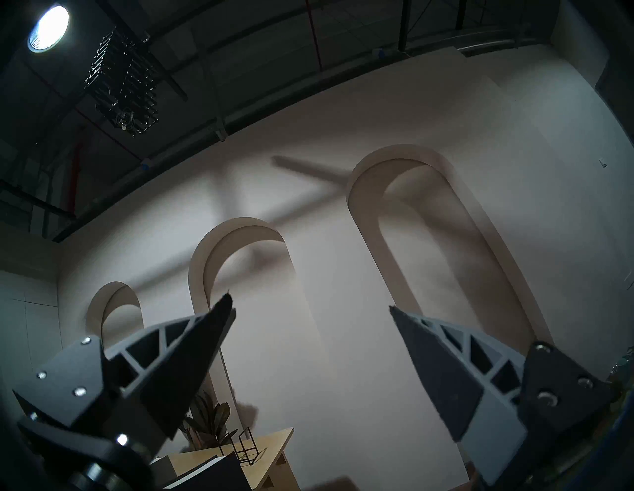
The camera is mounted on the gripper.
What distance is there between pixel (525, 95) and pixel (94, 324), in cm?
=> 462.6 cm
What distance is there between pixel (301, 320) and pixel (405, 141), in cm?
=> 149.4 cm
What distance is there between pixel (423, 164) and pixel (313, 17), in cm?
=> 281.5 cm
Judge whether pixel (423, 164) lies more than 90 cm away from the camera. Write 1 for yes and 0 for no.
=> 1
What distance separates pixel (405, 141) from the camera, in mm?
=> 1698 mm
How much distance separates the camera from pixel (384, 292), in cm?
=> 143.7 cm
